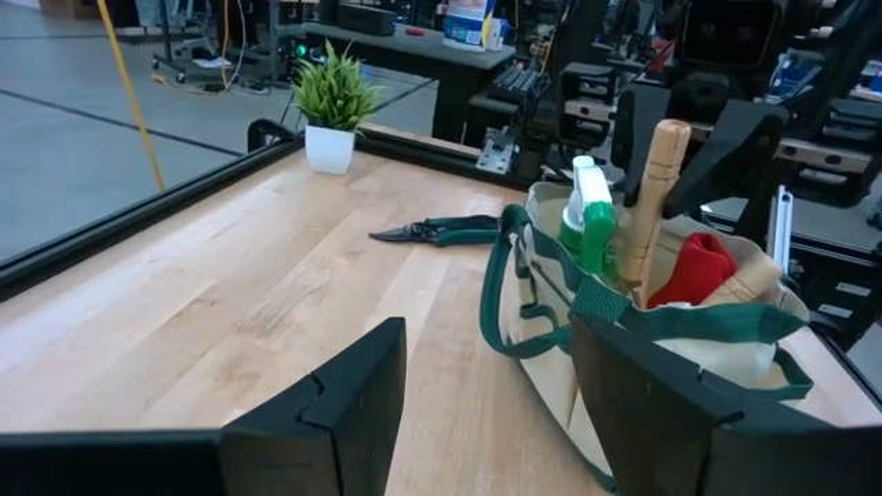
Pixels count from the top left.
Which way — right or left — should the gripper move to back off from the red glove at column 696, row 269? left
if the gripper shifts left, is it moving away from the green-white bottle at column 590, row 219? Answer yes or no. yes
